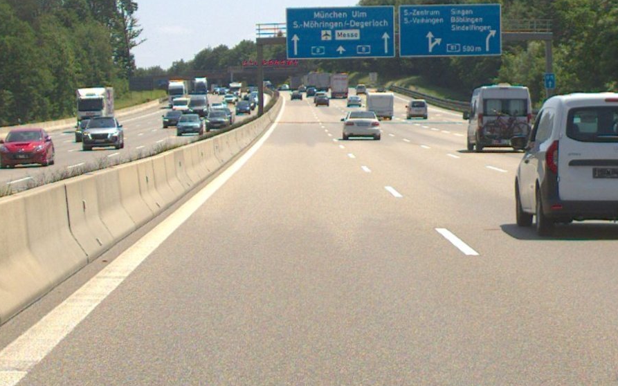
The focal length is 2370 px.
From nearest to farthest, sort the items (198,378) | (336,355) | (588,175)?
1. (198,378)
2. (336,355)
3. (588,175)

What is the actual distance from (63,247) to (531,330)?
5.62 metres

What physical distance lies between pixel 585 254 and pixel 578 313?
7.85 m

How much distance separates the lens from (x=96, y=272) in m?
22.1

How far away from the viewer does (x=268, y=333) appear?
16422mm

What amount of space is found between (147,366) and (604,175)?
46.7 ft

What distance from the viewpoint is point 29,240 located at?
750 inches

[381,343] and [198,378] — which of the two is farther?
[381,343]

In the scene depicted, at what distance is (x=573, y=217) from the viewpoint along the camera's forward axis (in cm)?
2855

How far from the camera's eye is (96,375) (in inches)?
541

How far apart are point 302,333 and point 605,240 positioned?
1276cm

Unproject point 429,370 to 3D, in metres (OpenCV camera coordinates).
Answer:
(0.72, 1.06, 14.26)

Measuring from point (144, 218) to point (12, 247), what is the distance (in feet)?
38.9

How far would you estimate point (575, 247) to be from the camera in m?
27.0

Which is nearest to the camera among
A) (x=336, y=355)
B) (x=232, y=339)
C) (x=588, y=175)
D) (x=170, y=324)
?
(x=336, y=355)

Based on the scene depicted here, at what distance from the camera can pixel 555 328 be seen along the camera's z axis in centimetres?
1702

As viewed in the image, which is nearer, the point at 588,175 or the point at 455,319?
the point at 455,319

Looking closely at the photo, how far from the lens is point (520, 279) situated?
21.9 metres

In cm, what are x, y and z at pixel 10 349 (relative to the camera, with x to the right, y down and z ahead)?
(-189, 99, 1505)

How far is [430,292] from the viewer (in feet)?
66.2

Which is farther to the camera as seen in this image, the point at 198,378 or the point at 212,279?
the point at 212,279

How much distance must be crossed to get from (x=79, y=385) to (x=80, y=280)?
777 cm

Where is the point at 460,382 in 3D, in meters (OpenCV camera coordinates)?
(0.87, 1.08, 13.60)
